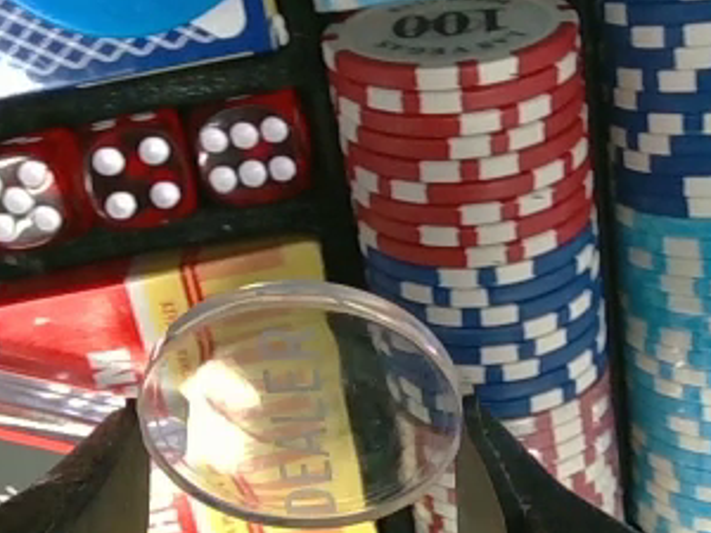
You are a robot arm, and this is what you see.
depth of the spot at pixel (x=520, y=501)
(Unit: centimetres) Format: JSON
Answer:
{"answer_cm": 11.0}
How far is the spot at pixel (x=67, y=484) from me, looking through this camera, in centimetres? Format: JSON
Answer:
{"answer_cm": 11.9}
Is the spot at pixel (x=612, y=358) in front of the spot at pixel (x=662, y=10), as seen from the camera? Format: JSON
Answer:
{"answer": false}
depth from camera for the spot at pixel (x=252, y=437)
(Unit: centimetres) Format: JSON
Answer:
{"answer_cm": 15.0}
